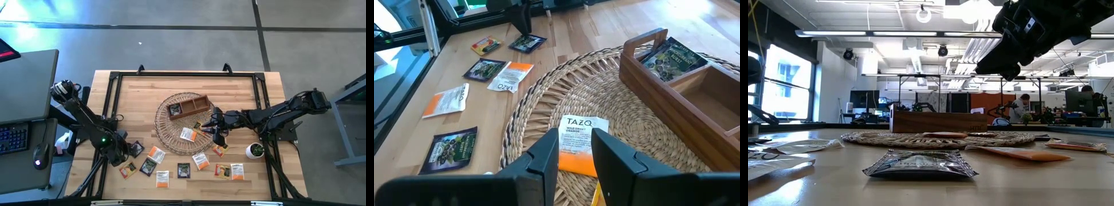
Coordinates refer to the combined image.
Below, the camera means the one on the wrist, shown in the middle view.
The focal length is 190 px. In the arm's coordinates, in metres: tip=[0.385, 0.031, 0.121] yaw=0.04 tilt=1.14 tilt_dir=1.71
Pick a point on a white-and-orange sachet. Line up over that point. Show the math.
White-and-orange sachet: at (581, 141)
Where the gripper would land: (595, 198)
Error right in the image ≈ -0.008 m
Error up in the image ≈ 0.068 m
Image right, in the arm's axes = (cos(yaw), sin(yaw)) = (cos(0.04), sin(0.04)) = (0.999, 0.040)
Image up, in the arm's axes = (-sin(yaw), cos(yaw)) = (-0.040, 0.999)
Move = error right × image right + error up × image up = -0.008 × (0.999, 0.040) + 0.068 × (-0.040, 0.999) = (-0.011, 0.068) m
Goal = tip + move = (0.385, 0.031) + (-0.011, 0.068) = (0.374, 0.099) m
Distance to move = √((-0.011)² + 0.068²) = 0.069 m
Lined up to begin with (within 0.02 m)? 0.069 ≥ 0.02, so no
